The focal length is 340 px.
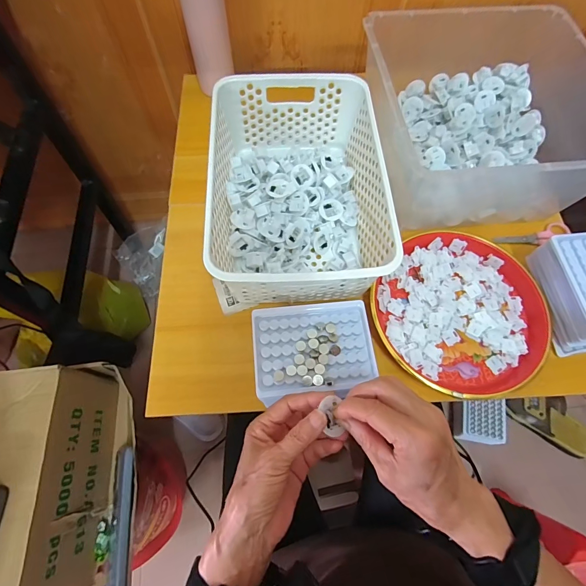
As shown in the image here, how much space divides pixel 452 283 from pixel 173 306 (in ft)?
1.220

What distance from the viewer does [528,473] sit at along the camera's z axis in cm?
81.8

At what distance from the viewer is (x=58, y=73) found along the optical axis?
0.643m

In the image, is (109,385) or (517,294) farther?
(109,385)

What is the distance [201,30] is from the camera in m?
0.510

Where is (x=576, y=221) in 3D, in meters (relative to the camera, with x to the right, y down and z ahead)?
(0.803, -0.202, 0.965)

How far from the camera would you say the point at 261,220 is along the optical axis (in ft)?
1.464

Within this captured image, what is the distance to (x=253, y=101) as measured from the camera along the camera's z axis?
1.587 ft

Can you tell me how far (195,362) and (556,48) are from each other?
2.229 feet

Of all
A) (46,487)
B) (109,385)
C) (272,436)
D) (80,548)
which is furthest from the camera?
(109,385)

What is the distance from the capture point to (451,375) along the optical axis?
41.6cm

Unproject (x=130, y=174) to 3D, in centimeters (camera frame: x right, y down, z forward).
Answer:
(-44.0, -32.0, 92.3)

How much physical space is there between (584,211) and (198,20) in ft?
3.437

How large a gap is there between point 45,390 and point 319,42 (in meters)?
0.720

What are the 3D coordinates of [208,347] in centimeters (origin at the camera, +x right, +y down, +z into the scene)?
(-10.6, 6.8, 42.5)

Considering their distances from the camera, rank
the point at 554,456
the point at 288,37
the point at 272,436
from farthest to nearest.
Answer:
1. the point at 554,456
2. the point at 288,37
3. the point at 272,436

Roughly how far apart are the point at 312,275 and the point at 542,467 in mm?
863

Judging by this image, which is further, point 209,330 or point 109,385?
point 109,385

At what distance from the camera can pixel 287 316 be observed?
388 mm

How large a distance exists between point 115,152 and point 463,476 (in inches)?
38.13

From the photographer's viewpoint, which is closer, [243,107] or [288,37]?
[243,107]

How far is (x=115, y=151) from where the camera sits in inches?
33.76

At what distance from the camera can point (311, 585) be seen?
0.268 meters
